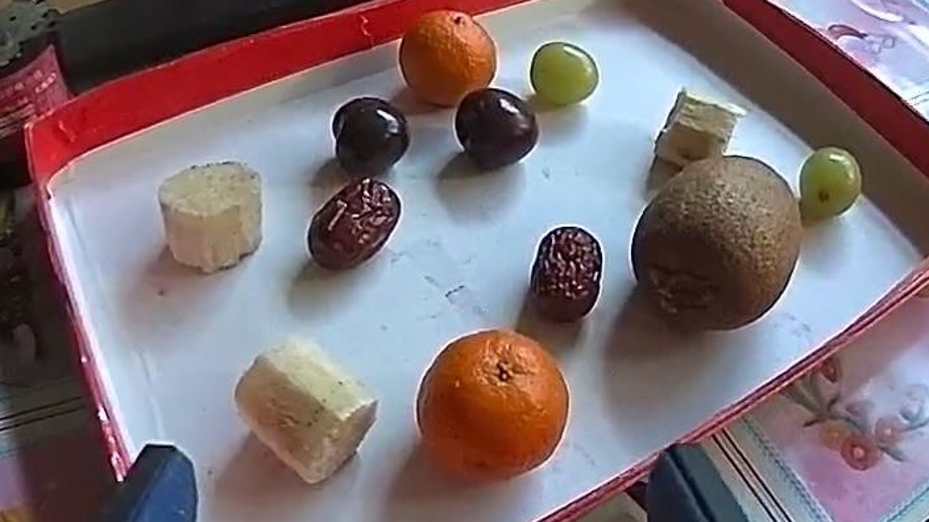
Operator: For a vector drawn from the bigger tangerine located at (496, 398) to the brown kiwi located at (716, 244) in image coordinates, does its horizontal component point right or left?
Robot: right
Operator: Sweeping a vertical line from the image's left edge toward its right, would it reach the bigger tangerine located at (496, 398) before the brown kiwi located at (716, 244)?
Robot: yes
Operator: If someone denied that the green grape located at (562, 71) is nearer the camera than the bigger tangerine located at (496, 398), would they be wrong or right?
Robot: right
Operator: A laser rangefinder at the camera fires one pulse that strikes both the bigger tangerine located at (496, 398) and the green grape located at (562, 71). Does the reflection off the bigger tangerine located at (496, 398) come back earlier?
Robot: yes
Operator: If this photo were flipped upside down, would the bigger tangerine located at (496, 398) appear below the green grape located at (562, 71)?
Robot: no
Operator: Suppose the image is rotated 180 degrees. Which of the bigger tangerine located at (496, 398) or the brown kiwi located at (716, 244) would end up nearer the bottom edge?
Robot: the brown kiwi
